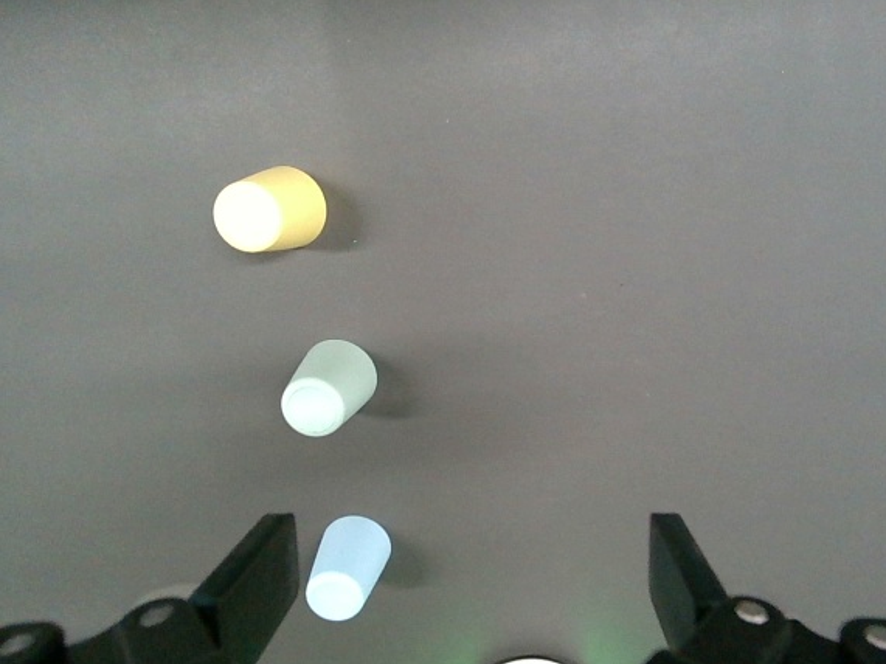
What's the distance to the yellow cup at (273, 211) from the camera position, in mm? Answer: 473 mm
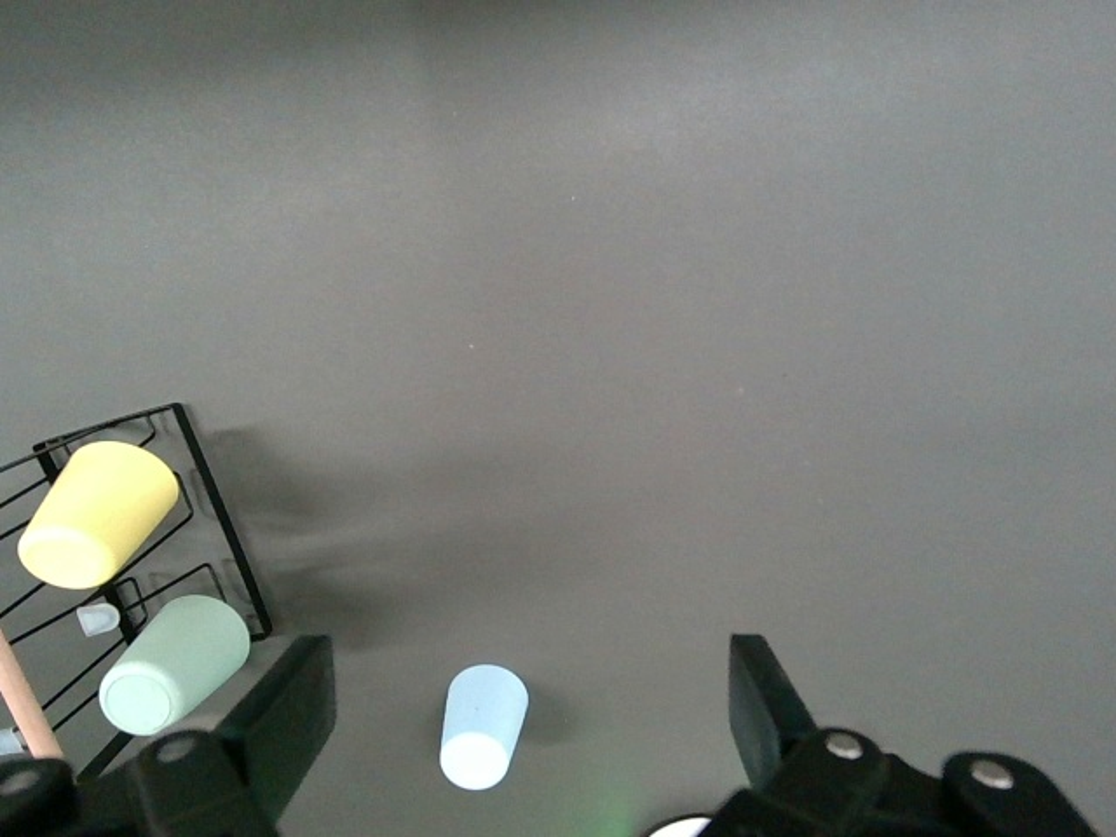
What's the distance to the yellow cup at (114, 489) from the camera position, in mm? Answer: 467 mm
